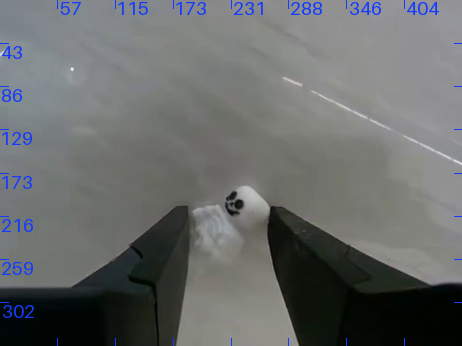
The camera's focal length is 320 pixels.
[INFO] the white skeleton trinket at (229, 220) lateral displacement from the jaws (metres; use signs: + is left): +0.003
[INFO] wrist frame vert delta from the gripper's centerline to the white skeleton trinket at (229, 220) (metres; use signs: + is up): +0.002
